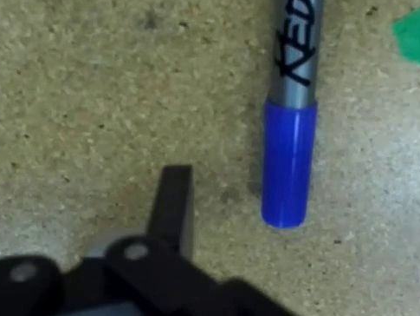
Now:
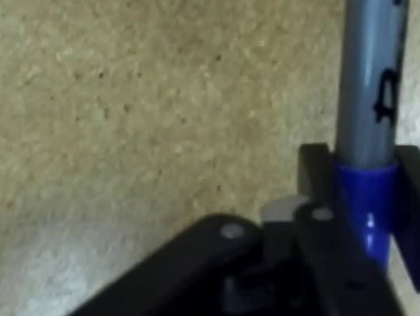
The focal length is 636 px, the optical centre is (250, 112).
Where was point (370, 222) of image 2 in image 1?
moved
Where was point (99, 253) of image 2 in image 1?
out of view
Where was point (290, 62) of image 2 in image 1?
[169, 135]
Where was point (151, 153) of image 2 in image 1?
[37, 207]
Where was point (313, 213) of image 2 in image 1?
on the gripper
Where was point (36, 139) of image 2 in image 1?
out of view
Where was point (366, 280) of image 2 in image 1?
on the gripper
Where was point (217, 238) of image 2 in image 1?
on the gripper
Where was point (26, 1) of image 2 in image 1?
out of view
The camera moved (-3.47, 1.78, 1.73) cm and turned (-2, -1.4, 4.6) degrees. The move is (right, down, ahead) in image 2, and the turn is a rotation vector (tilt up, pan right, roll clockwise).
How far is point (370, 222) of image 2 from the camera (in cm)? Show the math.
Same point in image 1: it moved, so can't triangulate
Estimated depth ~ 15.8 cm
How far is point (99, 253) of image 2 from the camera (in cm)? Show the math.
Same point in image 1: out of view, so can't triangulate
Estimated depth ~ 22.6 cm
